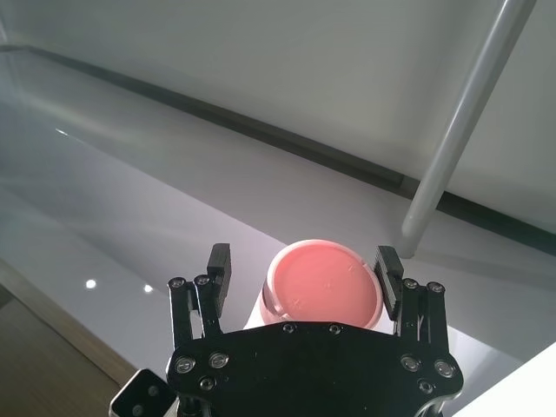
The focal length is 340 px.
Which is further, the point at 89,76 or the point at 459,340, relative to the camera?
the point at 89,76

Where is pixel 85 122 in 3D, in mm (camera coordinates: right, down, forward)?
(-640, -297, 1117)

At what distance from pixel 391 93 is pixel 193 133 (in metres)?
0.635

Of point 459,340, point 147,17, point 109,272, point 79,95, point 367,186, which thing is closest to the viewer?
point 459,340

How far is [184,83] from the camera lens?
46.82 inches

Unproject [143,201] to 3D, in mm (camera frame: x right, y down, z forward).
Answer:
(-398, -33, 997)

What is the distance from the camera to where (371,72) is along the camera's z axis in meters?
0.828

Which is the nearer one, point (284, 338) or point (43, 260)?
point (284, 338)

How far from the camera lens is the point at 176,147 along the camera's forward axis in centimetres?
104.5

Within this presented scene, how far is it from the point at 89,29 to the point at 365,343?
1.609 metres

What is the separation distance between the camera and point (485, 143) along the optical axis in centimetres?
77.9

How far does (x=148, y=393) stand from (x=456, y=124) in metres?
0.607

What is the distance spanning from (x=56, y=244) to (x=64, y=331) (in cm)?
44.8

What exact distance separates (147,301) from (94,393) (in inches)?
13.00

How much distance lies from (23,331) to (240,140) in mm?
1023

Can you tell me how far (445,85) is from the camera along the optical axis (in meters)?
0.761

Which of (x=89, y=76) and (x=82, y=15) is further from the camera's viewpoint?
(x=89, y=76)

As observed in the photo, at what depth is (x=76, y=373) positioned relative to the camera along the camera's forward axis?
109.8 cm

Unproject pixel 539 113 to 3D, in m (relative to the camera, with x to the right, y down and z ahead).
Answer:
(0.535, -0.204, 0.698)

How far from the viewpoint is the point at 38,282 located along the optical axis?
1323 mm

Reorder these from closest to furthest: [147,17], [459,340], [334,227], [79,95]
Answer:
[459,340], [334,227], [147,17], [79,95]

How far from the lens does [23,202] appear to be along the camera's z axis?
5.383ft

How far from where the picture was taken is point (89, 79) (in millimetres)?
1423
